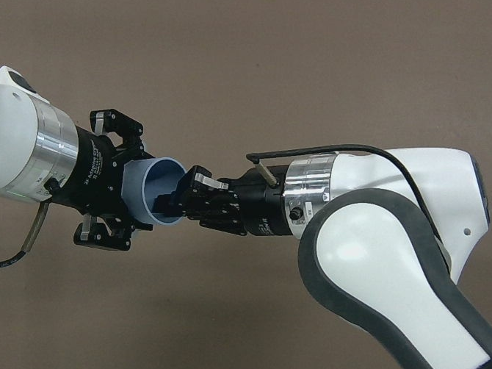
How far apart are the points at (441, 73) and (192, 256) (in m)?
0.535
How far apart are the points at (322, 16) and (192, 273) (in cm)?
50.1
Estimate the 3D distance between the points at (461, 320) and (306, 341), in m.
0.545
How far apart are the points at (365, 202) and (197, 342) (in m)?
0.562
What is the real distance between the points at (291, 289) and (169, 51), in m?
0.463
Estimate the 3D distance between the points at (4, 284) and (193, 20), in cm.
55.2
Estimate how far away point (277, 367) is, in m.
0.822
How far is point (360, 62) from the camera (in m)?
0.877
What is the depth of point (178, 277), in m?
0.838
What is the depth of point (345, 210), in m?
0.357
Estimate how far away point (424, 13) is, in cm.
88.3
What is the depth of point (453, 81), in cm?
87.5
